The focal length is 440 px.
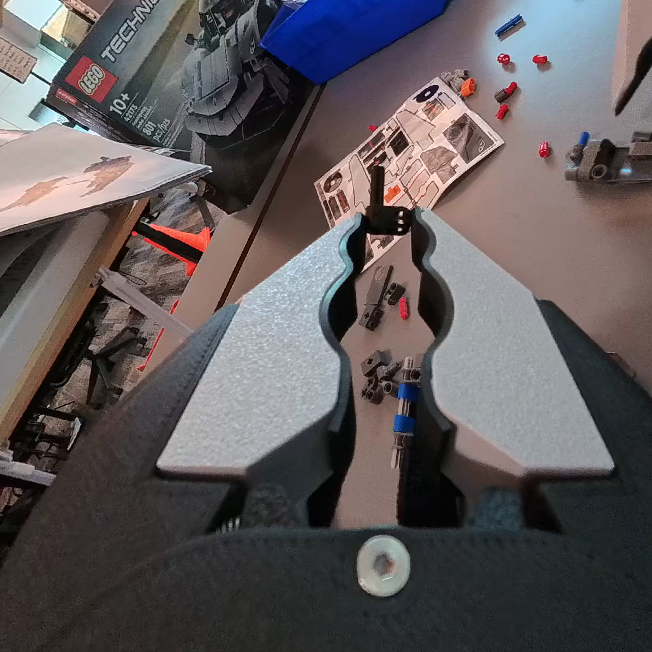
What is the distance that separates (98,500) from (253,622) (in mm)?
29

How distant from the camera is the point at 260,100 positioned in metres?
0.623

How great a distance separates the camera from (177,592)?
55 mm

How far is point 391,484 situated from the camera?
0.247 meters

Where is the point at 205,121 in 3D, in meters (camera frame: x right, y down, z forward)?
(-0.158, -0.285, 0.592)

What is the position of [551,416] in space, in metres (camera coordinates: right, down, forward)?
(0.037, 0.014, 0.069)

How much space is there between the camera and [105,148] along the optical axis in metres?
0.415

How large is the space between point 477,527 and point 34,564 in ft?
0.177

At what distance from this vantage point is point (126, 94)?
0.540 m

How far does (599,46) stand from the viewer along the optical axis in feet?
0.779

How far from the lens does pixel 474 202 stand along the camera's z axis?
0.907 ft

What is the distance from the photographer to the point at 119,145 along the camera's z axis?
0.416 metres

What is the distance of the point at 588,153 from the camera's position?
199mm

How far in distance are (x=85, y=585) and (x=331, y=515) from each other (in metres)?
0.228

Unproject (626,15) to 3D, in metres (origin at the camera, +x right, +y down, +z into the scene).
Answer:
(0.127, -0.131, 0.151)
